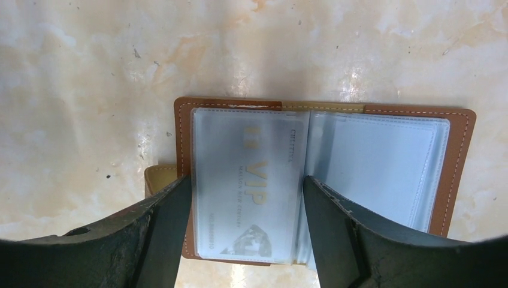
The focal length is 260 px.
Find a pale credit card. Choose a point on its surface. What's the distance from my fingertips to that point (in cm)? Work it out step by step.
Where the fingertips would meet: at (247, 181), depth ≈ 14.9 cm
Pale credit card: at (249, 142), depth ≈ 13.8 cm
Forward = object depth - fingertip depth = 13.8 - 14.9 = -1.1 cm
Right of the fingertips ≈ 0.1 cm
Down from the fingertips ≈ -2.2 cm
Total distance = sqrt(forward^2 + right^2 + down^2) = sqrt((-1.1)^2 + 0.1^2 + (-2.2)^2) = 2.5 cm
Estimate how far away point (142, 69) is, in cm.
14.0
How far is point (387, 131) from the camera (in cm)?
13.8
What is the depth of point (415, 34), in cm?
12.8
